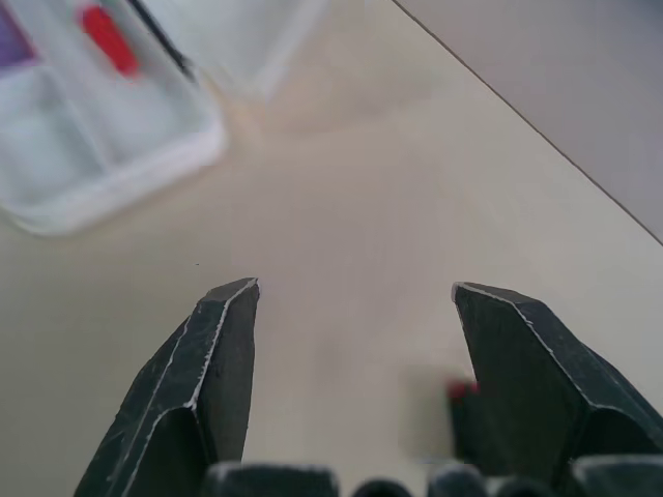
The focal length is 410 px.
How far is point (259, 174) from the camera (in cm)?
17.0
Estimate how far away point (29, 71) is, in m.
0.169
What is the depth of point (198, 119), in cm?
17.3
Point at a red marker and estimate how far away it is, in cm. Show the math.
Position in the image: (95, 21)
Opposite edges: (96, 44), (116, 26)
Span in pixels = √((116 - 96)² + (44 - 26)²) = 27 px
True span ≈ 1.1 cm
Depth = focal length · true span / span in pixels = 410 · 1.1 / 27 = 16.7 cm
